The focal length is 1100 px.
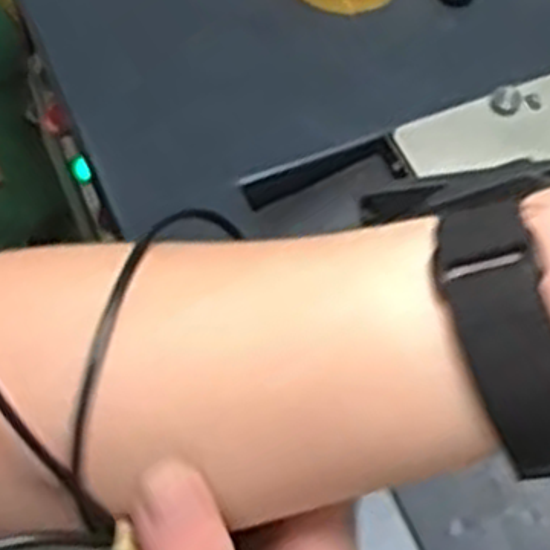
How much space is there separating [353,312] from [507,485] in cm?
43.7

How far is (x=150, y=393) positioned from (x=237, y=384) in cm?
2.3

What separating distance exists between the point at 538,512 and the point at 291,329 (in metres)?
0.437

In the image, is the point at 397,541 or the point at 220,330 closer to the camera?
the point at 220,330

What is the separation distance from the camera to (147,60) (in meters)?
0.922

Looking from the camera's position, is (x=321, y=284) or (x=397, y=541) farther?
(x=397, y=541)

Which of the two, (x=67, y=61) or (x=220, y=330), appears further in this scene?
(x=67, y=61)

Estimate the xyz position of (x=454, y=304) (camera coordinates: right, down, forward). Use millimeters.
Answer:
(43, 7, 271)

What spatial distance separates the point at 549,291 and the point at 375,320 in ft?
0.137

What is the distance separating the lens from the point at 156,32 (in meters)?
0.923

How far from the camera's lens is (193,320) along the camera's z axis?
0.287m

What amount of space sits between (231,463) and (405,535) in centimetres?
40.0

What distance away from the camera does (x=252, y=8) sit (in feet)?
2.994

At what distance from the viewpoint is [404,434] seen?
0.918 ft

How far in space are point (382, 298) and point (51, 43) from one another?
712 mm

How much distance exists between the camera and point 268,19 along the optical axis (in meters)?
0.911

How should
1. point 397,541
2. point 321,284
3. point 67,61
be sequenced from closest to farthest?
point 321,284, point 397,541, point 67,61

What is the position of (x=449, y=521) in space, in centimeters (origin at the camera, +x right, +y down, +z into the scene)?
(10.2, 14.4, 68.0)

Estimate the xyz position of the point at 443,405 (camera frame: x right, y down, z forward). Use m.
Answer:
(0.040, 0.031, 0.275)

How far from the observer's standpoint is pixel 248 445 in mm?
285

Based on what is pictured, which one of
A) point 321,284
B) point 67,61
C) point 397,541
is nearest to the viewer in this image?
point 321,284

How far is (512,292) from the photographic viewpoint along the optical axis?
26.6 cm

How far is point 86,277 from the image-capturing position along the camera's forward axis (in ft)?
0.987
